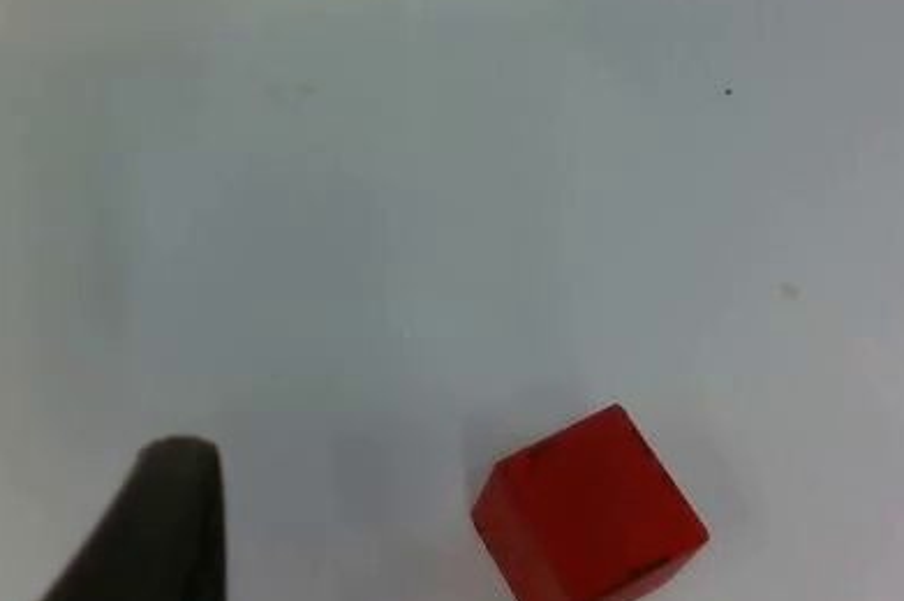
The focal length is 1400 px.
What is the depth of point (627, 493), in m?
0.45
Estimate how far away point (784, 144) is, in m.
0.59
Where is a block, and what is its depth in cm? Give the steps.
Location: (590, 523)
Endpoints: (500, 570), (666, 470)
Size in the image = sqrt((666 - 500)**2 + (570 - 470)**2) = 194 px
Actual size ~ 6.6 cm
Depth = focal length * actual size / size in the image = 1400 * 6.6 / 194 = 47.6 cm
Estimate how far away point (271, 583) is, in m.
0.48
